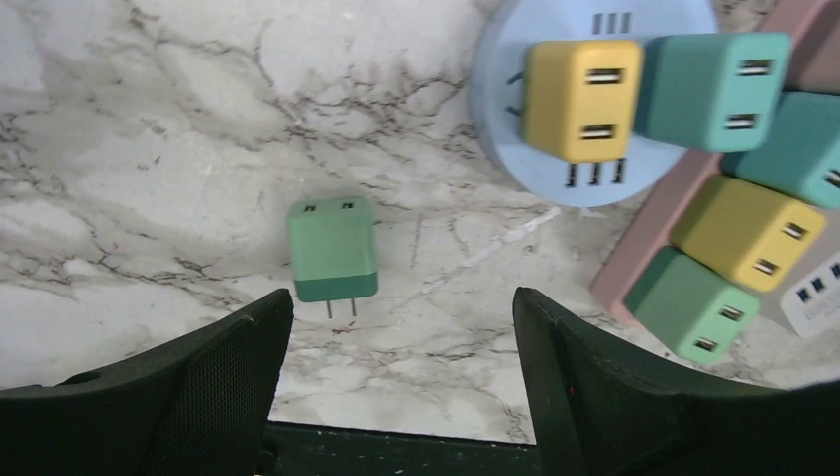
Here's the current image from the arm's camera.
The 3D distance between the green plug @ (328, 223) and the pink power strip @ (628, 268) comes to 16.3cm.
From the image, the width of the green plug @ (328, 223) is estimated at 3.9cm.
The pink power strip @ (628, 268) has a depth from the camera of 23.6cm.
